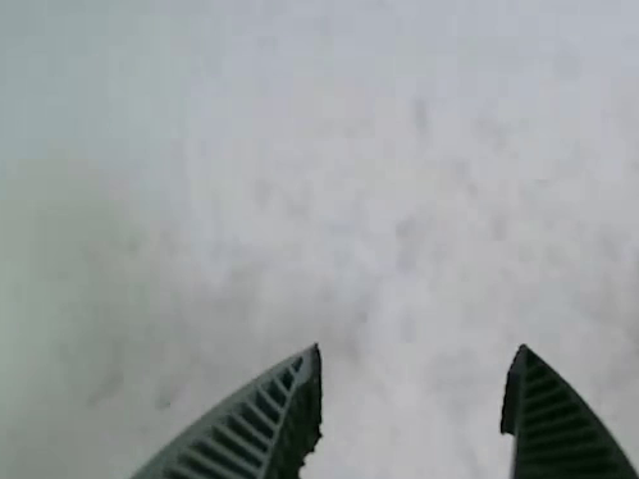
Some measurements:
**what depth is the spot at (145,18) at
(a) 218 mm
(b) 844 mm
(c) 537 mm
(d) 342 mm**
a

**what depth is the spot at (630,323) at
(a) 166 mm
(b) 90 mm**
a

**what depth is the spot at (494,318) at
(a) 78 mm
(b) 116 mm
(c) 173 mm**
c

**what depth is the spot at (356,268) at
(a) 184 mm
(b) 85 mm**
a

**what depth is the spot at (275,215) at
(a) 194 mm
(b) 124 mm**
a

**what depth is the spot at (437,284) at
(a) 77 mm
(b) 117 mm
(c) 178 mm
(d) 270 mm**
c

